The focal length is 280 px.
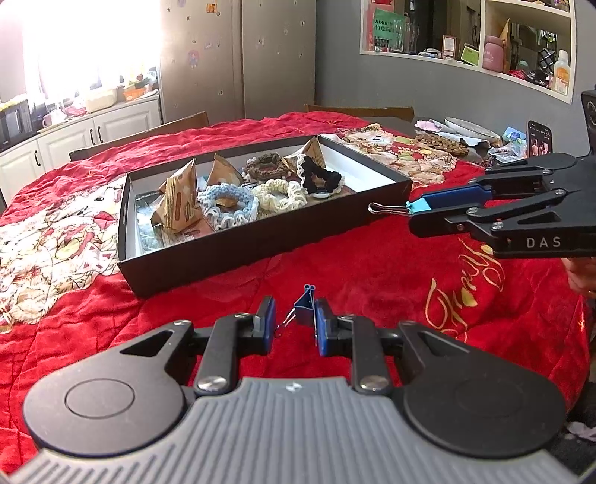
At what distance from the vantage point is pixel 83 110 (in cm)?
131.0

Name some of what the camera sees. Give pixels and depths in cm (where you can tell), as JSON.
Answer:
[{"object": "black shallow box", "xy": [261, 242], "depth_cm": 24.3}, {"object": "phone", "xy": [538, 140]}, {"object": "dark blue binder clip", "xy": [304, 307]}, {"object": "red quilt", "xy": [373, 268], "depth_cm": 24.3}, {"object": "teal clip", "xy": [417, 206], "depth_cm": 19.4}]

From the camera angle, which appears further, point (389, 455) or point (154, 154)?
point (154, 154)

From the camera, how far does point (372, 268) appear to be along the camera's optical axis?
0.796ft

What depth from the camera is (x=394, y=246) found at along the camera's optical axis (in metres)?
0.269

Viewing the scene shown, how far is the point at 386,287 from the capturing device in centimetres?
22.2

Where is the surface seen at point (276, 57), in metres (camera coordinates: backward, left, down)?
(-1.342, 0.103, -1.018)

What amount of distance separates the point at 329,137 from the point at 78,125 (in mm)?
1675

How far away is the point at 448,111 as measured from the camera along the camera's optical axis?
3.012 feet

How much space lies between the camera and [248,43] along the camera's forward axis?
122.2 cm

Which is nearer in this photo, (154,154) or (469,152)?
(154,154)

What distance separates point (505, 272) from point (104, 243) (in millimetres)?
441

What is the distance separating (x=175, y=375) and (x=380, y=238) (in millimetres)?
247

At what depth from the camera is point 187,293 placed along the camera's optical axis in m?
0.217

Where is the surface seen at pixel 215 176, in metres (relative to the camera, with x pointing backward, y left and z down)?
(-0.314, 0.094, -0.071)

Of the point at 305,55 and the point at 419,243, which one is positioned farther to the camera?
the point at 305,55

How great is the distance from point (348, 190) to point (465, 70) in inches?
36.49

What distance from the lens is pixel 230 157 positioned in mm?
402
